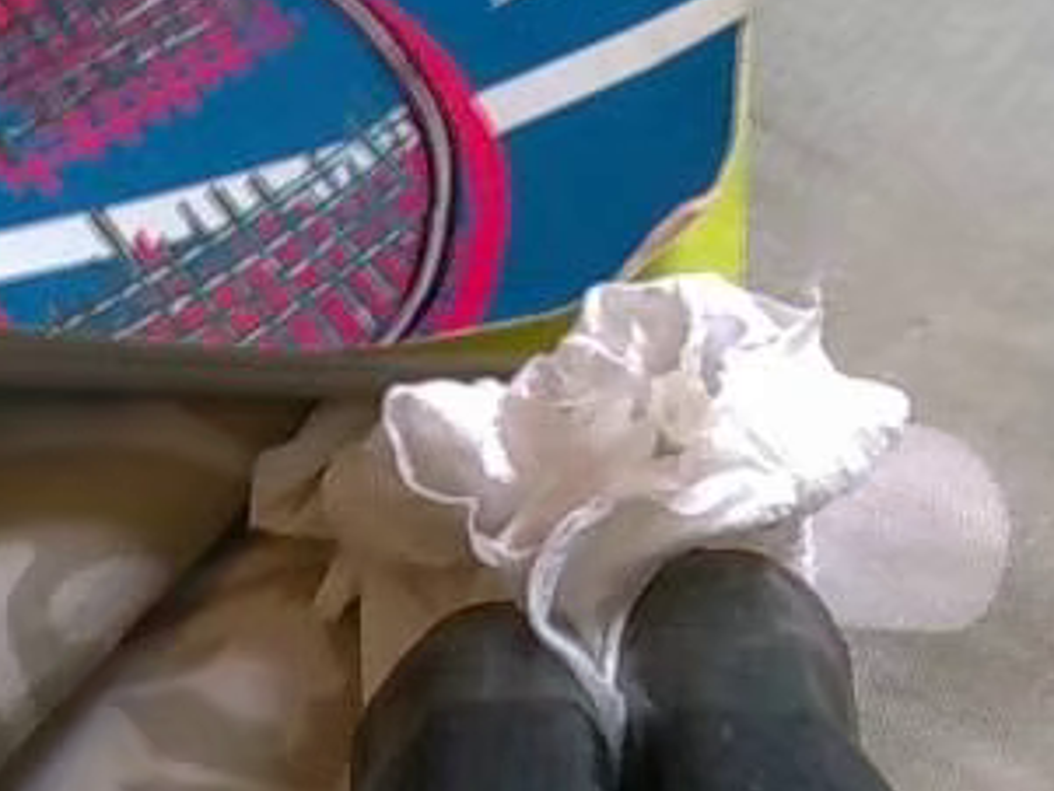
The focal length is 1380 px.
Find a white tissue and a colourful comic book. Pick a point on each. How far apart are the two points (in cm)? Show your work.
White tissue: pixel (688, 421), depth ~ 9.5 cm
Colourful comic book: pixel (211, 54), depth ~ 10.9 cm
Gap in the image plane ~ 4.7 cm
Depth gap = 10.9 - 9.5 = 1.4 cm
Straight-line distance = sqrt(gap in the image plane**2 + depth gap**2) = sqrt(4.7**2 + 1.4**2) = 4.9 cm
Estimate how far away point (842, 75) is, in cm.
12.6
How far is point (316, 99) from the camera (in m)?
0.11
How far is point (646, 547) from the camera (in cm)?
9.1
